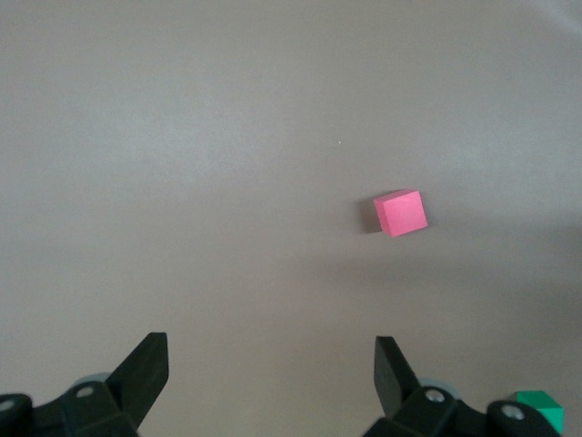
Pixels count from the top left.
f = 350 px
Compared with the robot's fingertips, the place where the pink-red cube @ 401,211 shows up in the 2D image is higher.
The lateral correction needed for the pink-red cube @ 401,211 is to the right.
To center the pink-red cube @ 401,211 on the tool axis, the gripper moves 0.179 meters to the right and 0.045 meters up.
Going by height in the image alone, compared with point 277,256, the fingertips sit lower.
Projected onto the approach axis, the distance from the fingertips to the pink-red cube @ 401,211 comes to 0.396 meters.
